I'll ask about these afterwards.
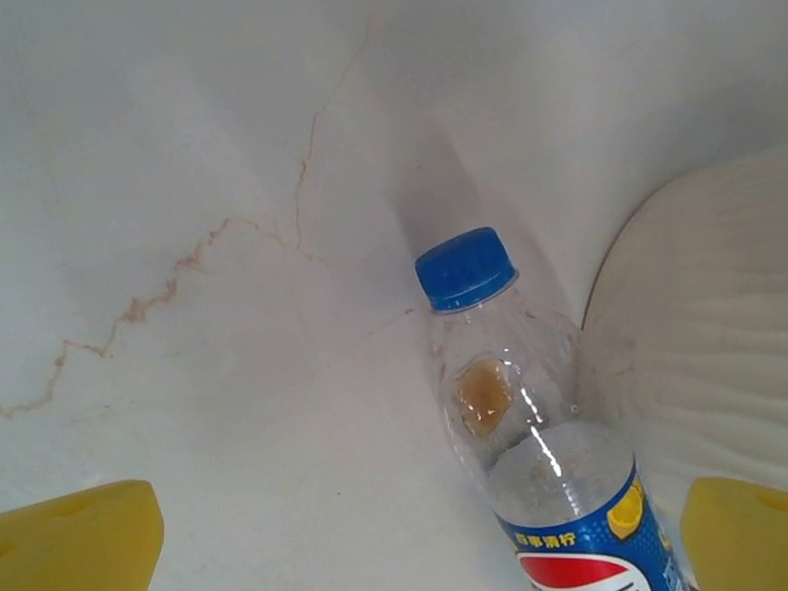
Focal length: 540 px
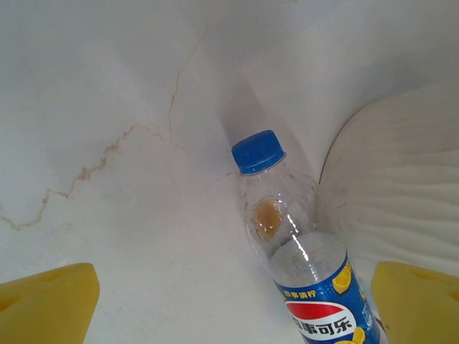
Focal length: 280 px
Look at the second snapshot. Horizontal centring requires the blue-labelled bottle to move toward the left.
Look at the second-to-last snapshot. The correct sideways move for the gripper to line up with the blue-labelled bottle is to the right.
